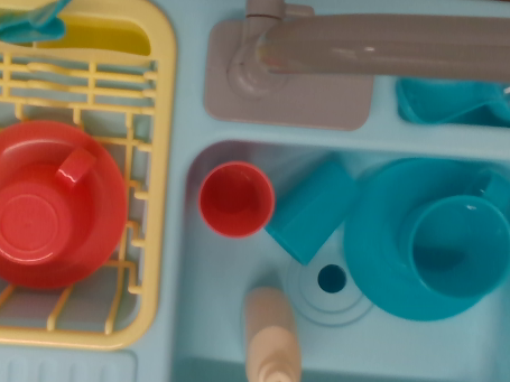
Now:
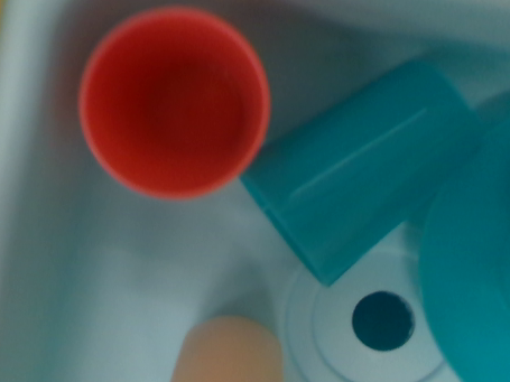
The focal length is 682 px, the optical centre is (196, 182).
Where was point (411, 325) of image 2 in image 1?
[345, 278]
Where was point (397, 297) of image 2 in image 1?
[337, 266]
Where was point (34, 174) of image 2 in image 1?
[183, 235]
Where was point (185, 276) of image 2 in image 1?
[236, 271]
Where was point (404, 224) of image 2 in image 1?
[335, 231]
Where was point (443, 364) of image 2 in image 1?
[362, 296]
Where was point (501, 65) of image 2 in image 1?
[367, 155]
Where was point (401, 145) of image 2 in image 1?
[328, 199]
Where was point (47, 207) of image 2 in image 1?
[183, 248]
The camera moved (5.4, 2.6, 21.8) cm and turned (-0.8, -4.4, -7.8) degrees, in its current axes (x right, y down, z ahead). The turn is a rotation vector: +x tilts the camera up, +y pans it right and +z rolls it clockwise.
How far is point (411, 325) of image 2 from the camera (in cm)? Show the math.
Same point in image 1: (345, 278)
Lens distortion: small
Corrected for the turn = (345, 278) rotated by (0.8, 4.4, 7.8) degrees = (386, 293)
Shift in y = 293 − 325 = -32 px
Pixels from centre = 293 − 182 = 111 px
Depth = (focal length × move down − pixels from centre × move ahead) / shift = (682 × 2.6 − 111 × 21.8) / (-32) = (1773.2 − 2419.8) / (-32) = -646.6 / (-32) = 20.2 cm
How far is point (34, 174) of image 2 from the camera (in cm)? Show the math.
Same point in image 1: (183, 235)
Lens distortion: small
Corrected for the turn = (183, 235) rotated by (0.8, 4.4, 7.8) degrees = (229, 227)
Shift in x = 229 − 34 = 195 px
Pixels from centre = 229 − 196 = 33 px
Depth = (focal length × move right − pixels from centre × move ahead) / shift = (682 × 5.4 − 33 × 21.8) / 195 = (3682.8 − 719.4) / 195 = 2963.4 / 195 = 15.2 cm
